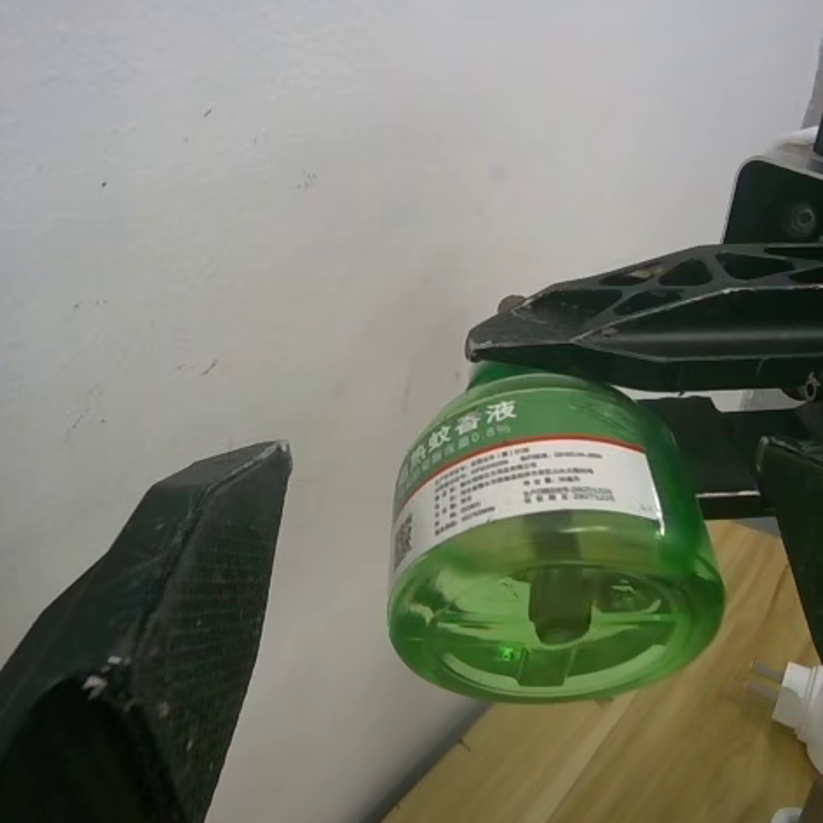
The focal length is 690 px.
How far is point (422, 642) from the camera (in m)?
0.097
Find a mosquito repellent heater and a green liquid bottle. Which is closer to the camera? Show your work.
Mosquito repellent heater: at (818, 724), depth ≈ 29.9 cm
Green liquid bottle: at (548, 532), depth ≈ 8.5 cm
Compare the depths: 8.5 < 29.9
Closer: green liquid bottle
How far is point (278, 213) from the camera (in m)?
0.184
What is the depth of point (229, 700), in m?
0.072
